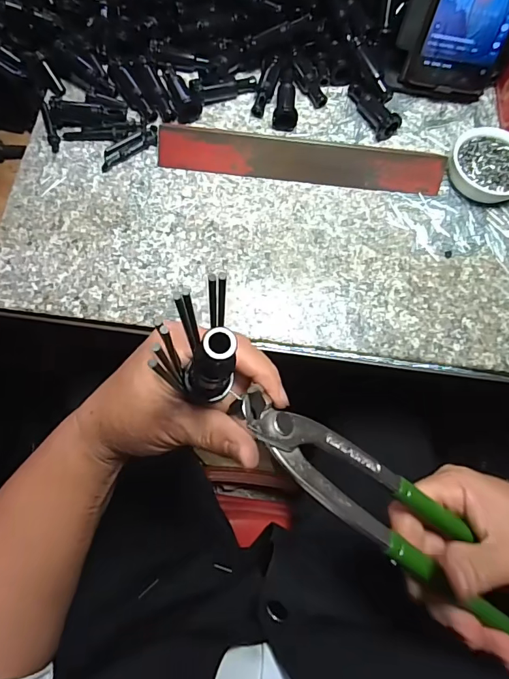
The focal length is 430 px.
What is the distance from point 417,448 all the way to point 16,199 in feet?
1.66

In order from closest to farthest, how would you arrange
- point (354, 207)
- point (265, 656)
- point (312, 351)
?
point (265, 656), point (312, 351), point (354, 207)

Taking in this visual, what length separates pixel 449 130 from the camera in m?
0.42

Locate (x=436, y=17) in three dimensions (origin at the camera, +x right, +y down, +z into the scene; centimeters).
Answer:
(16.5, -29.4, 37.0)

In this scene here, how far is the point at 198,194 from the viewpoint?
0.38 meters

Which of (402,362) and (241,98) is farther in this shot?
(241,98)

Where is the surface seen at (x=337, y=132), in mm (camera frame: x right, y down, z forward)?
(82, -208, 411)

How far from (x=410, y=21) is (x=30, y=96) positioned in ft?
1.21

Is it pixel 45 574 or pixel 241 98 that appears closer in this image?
pixel 45 574

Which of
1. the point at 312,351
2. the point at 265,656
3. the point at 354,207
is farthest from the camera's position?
the point at 354,207

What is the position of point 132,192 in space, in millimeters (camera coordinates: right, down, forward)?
(-111, -135, 376)

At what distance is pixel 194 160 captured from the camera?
15.05 inches

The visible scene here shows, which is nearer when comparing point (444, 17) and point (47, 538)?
point (47, 538)

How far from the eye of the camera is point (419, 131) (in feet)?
1.38

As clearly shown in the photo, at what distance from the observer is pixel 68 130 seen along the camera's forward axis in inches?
15.23

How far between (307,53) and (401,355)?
32.3 centimetres

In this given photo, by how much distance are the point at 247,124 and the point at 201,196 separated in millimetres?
96

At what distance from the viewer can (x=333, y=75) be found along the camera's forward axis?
0.41m

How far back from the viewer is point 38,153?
1.244 feet

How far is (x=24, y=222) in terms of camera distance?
1.182ft

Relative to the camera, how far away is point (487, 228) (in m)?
0.39

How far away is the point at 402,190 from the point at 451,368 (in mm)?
169

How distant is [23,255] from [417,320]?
335 millimetres
